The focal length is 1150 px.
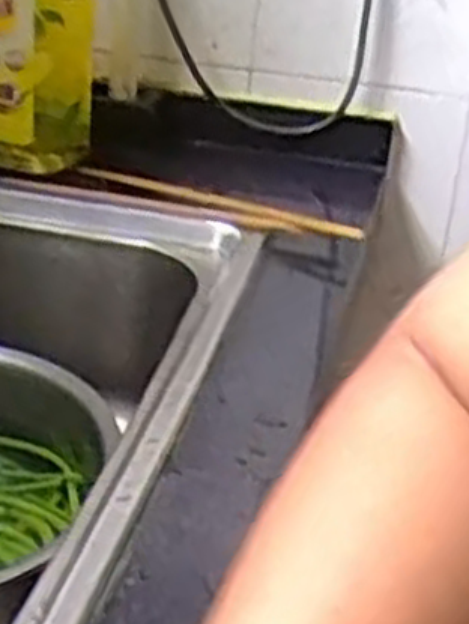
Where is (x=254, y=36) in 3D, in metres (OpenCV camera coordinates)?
(0.017, -0.243, 1.027)

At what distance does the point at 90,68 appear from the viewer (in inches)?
38.03

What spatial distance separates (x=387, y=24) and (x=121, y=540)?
2.024ft

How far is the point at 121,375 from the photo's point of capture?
0.963 m

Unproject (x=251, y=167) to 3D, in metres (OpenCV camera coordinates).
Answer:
(0.014, -0.126, 1.017)

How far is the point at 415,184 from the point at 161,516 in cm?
55.3

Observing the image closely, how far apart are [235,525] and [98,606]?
0.293 ft

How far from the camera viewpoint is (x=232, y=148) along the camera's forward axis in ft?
3.350

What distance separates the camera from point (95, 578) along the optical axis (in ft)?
1.658

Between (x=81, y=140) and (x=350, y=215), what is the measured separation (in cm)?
24.0

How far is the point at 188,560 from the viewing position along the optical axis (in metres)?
0.529

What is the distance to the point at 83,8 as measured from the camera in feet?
3.005

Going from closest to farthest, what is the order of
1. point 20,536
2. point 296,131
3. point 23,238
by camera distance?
1. point 20,536
2. point 23,238
3. point 296,131

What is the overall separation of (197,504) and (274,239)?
0.329 meters

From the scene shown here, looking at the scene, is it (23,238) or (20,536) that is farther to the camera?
(23,238)

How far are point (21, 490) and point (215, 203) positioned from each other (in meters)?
0.283

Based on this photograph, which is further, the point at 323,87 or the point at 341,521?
the point at 323,87

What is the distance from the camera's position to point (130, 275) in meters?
0.925

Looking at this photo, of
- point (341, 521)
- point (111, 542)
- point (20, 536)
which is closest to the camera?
point (341, 521)

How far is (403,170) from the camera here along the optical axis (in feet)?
3.376

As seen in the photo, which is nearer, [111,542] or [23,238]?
[111,542]

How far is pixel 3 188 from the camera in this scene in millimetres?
932

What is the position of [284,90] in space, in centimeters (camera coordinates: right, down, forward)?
(4.4, -19.8, 104.5)
